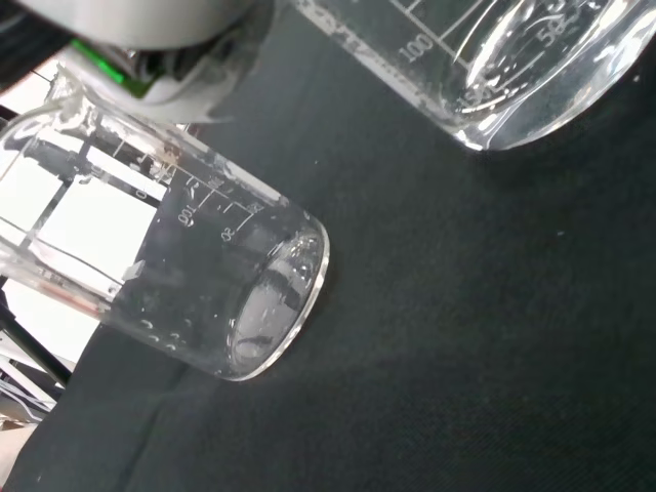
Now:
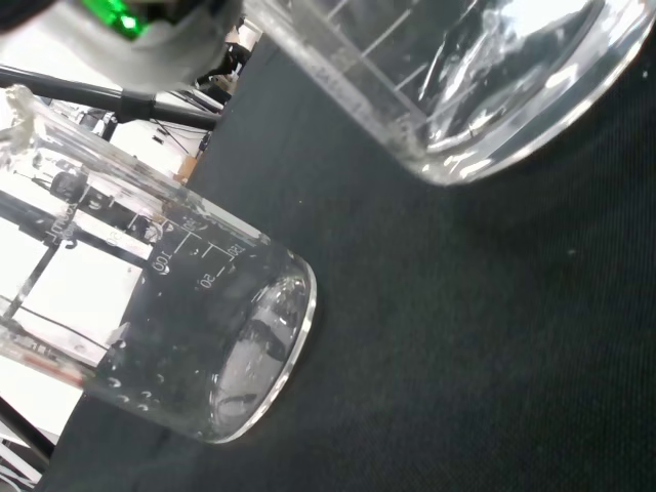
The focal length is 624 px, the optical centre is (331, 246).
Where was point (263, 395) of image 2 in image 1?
[278, 342]
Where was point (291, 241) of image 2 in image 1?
[306, 201]
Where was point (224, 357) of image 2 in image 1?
[241, 303]
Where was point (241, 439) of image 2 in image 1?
[256, 378]
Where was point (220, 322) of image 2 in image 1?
[241, 273]
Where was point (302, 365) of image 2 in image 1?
[315, 317]
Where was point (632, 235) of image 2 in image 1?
[616, 221]
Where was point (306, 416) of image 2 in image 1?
[318, 361]
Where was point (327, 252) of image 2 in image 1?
[339, 212]
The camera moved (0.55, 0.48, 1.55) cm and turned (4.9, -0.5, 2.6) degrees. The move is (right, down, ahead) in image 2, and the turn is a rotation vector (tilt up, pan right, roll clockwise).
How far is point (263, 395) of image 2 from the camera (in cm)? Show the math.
In image 1: (278, 342)
Lens distortion: small
With the camera's turn undone = (278, 342) rotated by (-4.9, 0.5, -2.6) degrees = (288, 400)
Disparity in x = 288 - 263 = 25 px
Pixels from centre = 288 - 331 = -43 px
Depth = (focal length × move right - pixels from centre × move ahead) / disparity = (624 × 0.55 - (-43) × 1.55) / 25 = (343.2 - (-66.65)) / 25 = 409.85 / 25 = 16.4 cm
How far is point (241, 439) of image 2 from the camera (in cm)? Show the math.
In image 1: (256, 378)
Lens distortion: small
With the camera's turn undone = (256, 378) rotated by (-4.9, 0.5, -2.6) degrees = (267, 438)
Disparity in x = 267 - 241 = 26 px
Pixels from centre = 267 - 331 = -64 px
Depth = (focal length × move right - pixels from centre × move ahead) / disparity = (624 × 0.55 - (-64) × 1.55) / 26 = (343.2 - (-99.2)) / 26 = 442.4 / 26 = 17.0 cm
